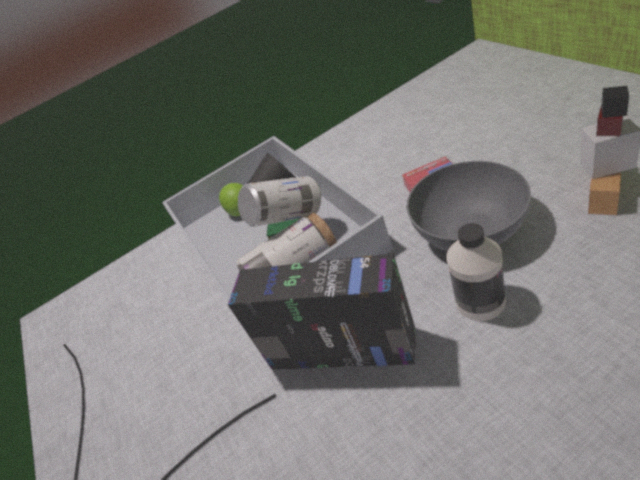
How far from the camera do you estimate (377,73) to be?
9.400 feet

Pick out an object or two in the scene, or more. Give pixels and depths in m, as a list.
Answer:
- bottle [477, 274]: 0.587 m

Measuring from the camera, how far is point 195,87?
3585mm

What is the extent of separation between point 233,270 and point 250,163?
258 millimetres

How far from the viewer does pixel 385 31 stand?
3.267 metres

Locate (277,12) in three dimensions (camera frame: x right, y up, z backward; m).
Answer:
(-0.367, 1.967, -4.270)

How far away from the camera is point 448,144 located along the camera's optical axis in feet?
3.097

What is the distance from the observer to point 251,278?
2.024 feet

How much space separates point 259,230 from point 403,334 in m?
0.420

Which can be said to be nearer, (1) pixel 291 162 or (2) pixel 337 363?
(2) pixel 337 363

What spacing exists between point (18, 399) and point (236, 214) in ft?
4.798

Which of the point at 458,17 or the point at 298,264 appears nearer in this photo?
the point at 298,264

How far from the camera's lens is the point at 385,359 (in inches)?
24.87

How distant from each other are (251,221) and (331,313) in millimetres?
238

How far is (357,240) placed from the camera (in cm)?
73.8

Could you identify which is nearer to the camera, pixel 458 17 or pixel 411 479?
pixel 411 479

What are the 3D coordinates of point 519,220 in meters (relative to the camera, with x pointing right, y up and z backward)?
(0.269, 0.026, -0.667)

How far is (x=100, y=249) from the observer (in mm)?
2414
